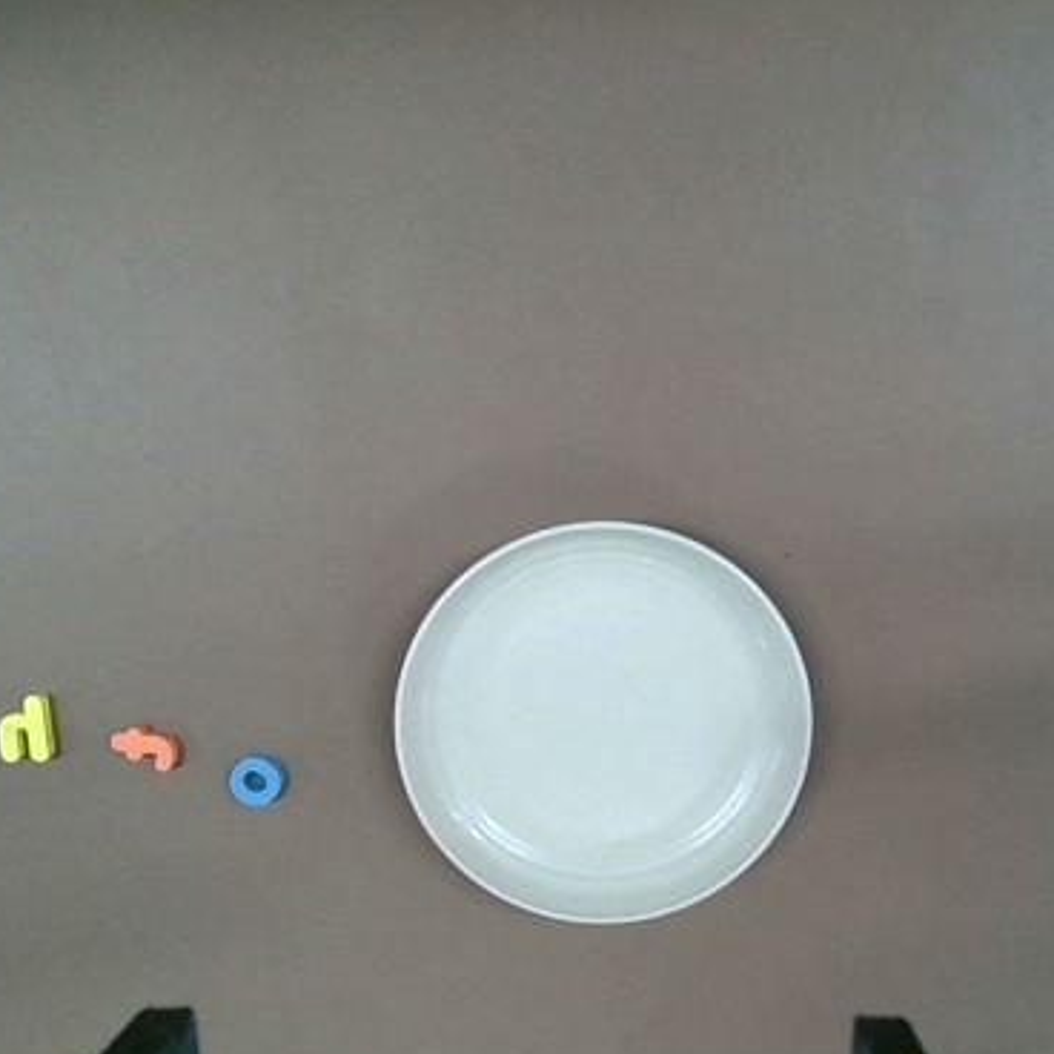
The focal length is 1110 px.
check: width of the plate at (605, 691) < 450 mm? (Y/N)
Y

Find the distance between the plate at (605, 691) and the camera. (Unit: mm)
approximately 544 mm

